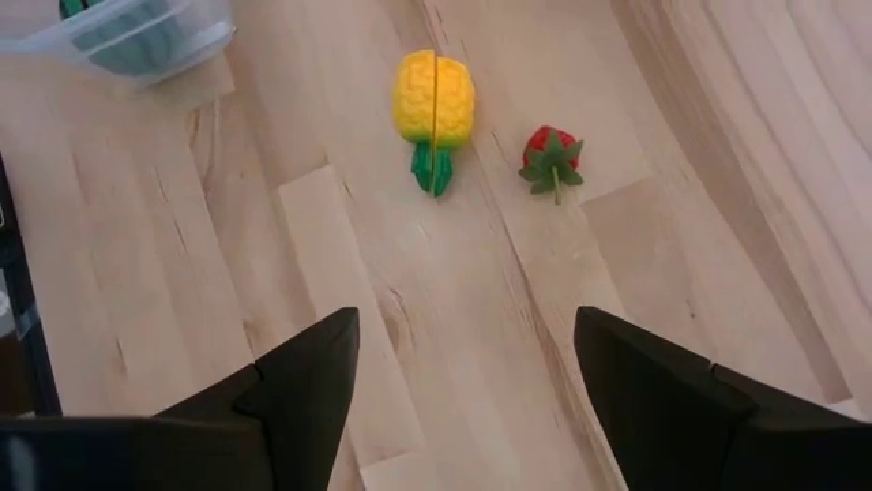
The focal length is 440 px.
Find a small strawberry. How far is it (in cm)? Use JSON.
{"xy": [552, 150], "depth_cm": 24.2}
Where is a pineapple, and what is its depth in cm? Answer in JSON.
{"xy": [433, 90], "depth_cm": 24.2}
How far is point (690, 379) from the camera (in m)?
0.069
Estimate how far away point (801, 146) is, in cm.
25.4
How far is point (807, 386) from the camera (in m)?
0.241
